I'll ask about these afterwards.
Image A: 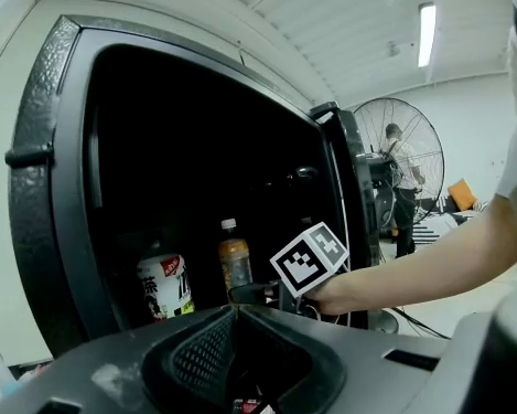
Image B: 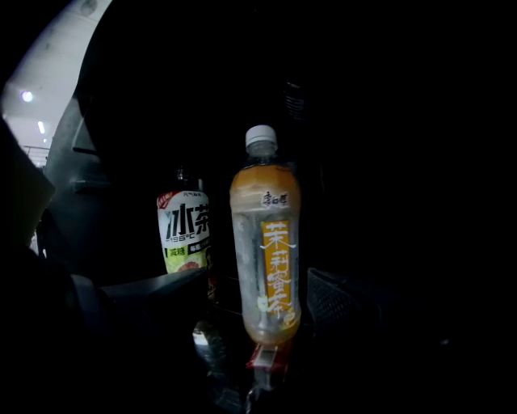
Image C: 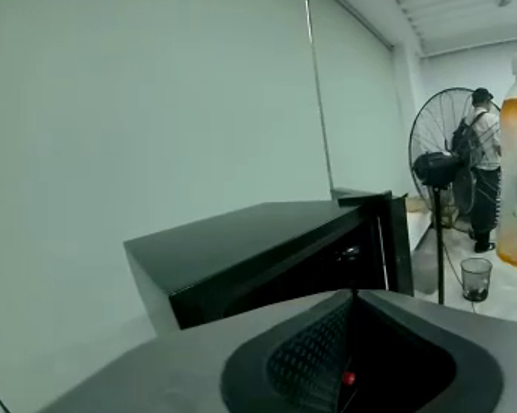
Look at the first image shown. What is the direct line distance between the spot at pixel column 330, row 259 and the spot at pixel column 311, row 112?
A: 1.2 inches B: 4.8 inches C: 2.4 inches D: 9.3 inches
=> D: 9.3 inches
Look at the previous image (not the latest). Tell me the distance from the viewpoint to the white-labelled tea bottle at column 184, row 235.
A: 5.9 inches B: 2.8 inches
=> A: 5.9 inches
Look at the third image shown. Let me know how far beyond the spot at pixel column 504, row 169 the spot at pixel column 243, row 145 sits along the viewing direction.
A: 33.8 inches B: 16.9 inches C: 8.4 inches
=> A: 33.8 inches
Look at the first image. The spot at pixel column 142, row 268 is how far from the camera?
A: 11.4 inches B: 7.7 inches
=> B: 7.7 inches
